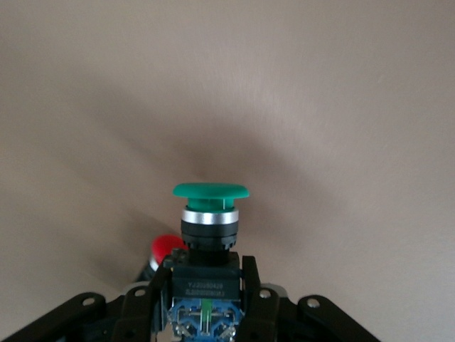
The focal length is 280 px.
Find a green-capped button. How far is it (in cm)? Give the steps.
Position in the image: (207, 197)
Opposite edges: (211, 183), (211, 211)
Apparent size = 211 − 183 = 28 px
Actual size ≈ 1.4 cm
Depth = focal length × actual size ÷ apparent size = 280 × 1.4 ÷ 28 = 14.0 cm
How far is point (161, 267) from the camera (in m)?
0.14
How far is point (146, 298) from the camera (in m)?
0.11
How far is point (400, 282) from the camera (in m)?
0.24
